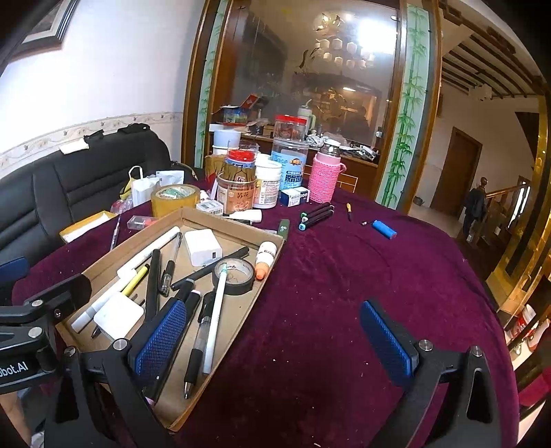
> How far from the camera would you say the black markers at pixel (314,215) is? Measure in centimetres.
49.7 cm.
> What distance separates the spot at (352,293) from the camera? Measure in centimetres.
29.9 cm.
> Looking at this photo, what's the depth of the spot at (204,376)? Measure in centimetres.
16.3 cm.
